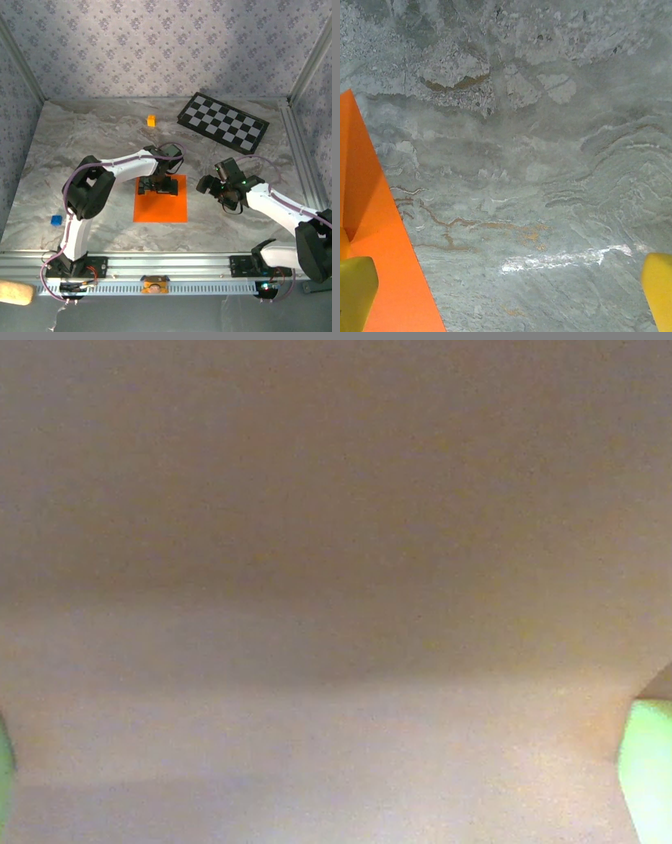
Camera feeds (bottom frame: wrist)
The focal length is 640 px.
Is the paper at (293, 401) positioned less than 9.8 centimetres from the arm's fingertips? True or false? true
